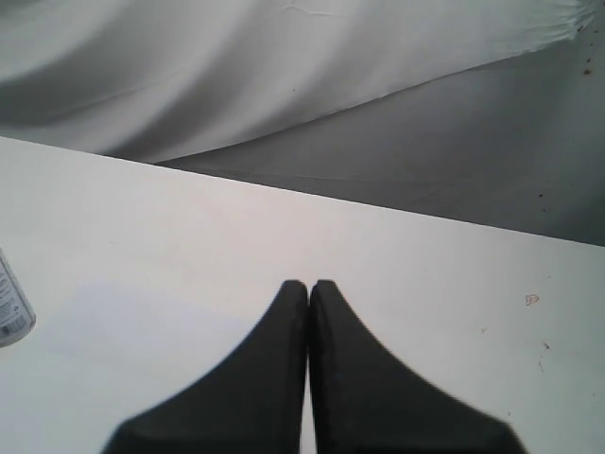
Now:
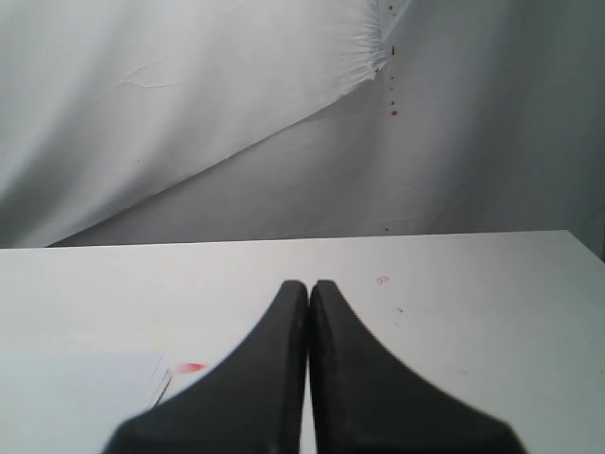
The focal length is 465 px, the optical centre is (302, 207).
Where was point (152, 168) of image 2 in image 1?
[305, 97]
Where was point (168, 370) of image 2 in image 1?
hidden
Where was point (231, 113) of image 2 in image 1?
[394, 51]
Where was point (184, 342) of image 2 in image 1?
hidden
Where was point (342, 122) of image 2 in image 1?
[521, 76]
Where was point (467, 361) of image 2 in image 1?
out of view
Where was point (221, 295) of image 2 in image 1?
[362, 275]
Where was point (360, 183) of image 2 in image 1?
[525, 144]
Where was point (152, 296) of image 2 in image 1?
[299, 259]
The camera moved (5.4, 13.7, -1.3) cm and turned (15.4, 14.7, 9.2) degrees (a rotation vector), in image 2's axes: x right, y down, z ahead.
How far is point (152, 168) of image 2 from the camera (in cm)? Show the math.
In image 1: (305, 97)
Lens distortion: small
With the camera's turn undone = (305, 97) rotated by (-15.4, -14.7, -9.2) degrees = (177, 233)
Disparity in y = 233 - 168 = 65 px
Pixels from centre = 233 - 207 = 26 px
Depth = (focal length * move down - pixels from centre * move ahead) / disparity = (465 * 13.7 - 26 * (-1.3)) / 65 = (6370.5 - (-33.8)) / 65 = 6404.3 / 65 = 98.5 cm
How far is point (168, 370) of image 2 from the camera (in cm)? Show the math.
In image 1: hidden, so can't triangulate
Estimated depth ≈ 45.7 cm
